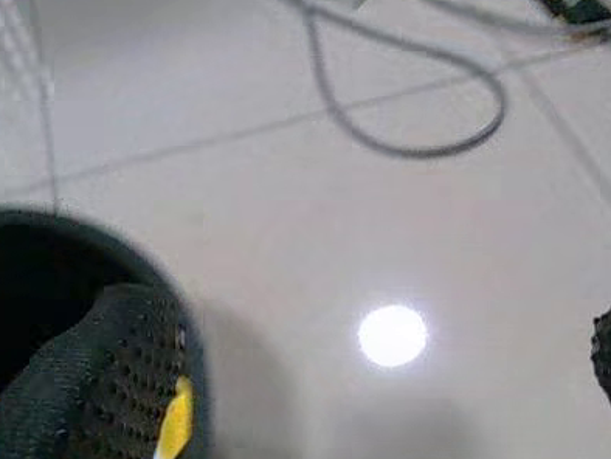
Can you tell me whether pixel [439, 315] or pixel [28, 169] is closer to the camera? Answer: Pixel [439, 315].
How much further away from here is pixel [238, 10] than pixel [326, 345]? Answer: 28.7 cm.
From where this photo was taken, how far away is pixel [476, 236]? Answer: 62.0 cm.
How far does pixel [534, 141] lie from the point of view of this shot? Answer: 68.5 cm.
